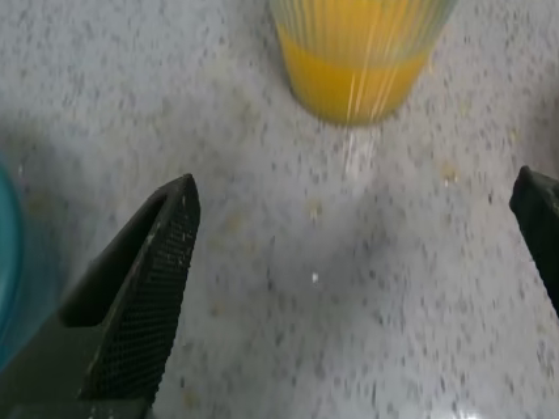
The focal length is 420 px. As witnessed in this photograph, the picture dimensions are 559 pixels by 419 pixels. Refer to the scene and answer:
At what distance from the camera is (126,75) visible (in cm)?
24.9

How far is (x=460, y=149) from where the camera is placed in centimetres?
21.8

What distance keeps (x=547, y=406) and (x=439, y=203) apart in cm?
10.7

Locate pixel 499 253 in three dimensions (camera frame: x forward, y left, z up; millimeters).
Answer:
(202, -111, -22)

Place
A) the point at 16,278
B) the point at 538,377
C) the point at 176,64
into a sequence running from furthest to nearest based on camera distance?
1. the point at 176,64
2. the point at 538,377
3. the point at 16,278

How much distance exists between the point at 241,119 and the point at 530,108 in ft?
0.528

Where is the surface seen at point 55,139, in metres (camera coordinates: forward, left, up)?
(0.244, 0.122, 0.039)

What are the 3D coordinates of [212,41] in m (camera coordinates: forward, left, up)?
(0.249, 0.038, 0.098)

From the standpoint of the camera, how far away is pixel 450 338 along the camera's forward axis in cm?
19.5

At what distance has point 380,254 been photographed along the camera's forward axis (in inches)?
8.22

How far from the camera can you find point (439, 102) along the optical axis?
226 mm

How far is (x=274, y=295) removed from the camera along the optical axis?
0.686 feet

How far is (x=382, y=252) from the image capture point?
20.9 cm

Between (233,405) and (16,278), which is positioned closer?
(16,278)

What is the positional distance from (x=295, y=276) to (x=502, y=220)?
0.360ft

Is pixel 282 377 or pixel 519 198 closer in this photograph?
pixel 519 198

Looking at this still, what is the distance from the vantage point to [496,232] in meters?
0.205

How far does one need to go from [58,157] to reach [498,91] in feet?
0.806

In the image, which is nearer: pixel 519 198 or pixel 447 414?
pixel 519 198

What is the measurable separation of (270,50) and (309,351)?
166 millimetres

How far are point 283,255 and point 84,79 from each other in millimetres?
154

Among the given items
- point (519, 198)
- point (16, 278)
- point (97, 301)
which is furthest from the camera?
point (16, 278)

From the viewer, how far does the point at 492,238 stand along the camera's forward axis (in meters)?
0.205
